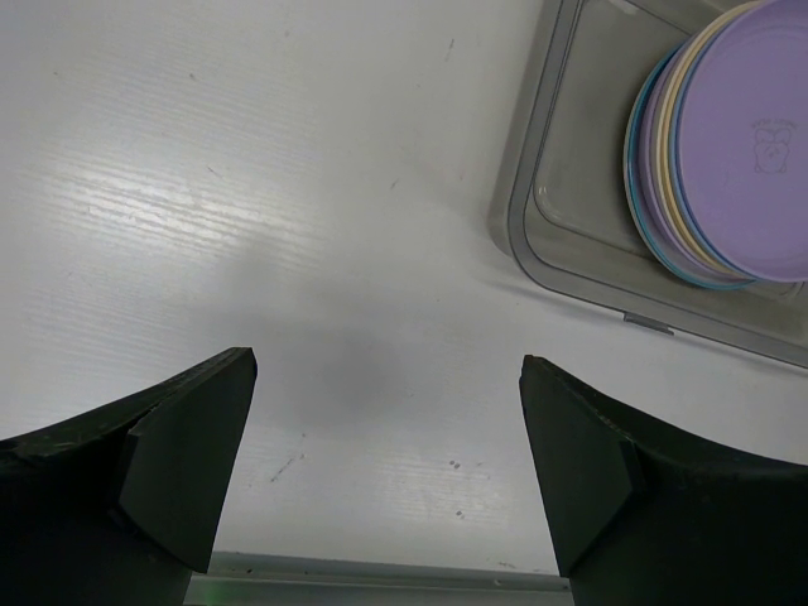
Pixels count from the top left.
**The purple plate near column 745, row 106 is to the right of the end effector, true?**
yes

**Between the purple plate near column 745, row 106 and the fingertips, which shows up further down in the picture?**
the fingertips

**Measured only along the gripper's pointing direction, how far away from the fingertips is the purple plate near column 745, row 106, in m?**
0.260 metres

